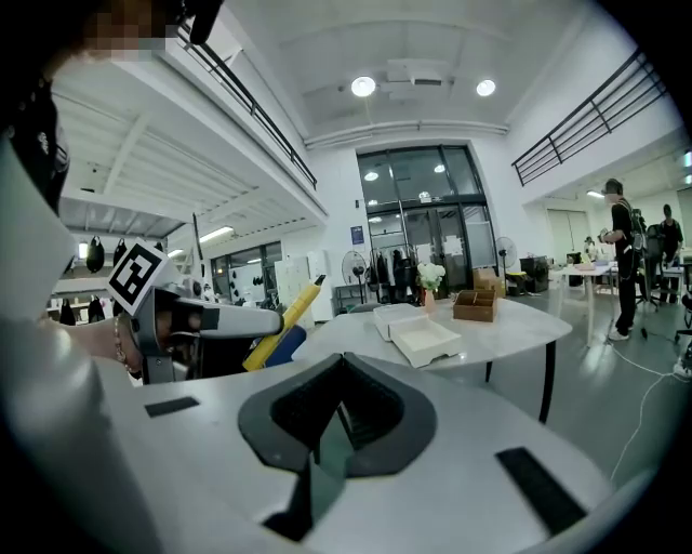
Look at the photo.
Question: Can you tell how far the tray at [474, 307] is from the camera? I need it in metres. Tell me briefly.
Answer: Roughly 0.6 meters from the viewpoint.

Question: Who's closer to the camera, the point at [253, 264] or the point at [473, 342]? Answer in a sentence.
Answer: The point at [473, 342] is in front.

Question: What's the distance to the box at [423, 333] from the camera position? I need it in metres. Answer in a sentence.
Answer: The depth is 0.6 meters.

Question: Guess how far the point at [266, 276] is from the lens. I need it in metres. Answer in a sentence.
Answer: It's roughly 4.6 meters from the lens.

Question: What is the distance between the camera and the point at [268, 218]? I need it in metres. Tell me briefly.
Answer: Estimated at 3.7 meters.

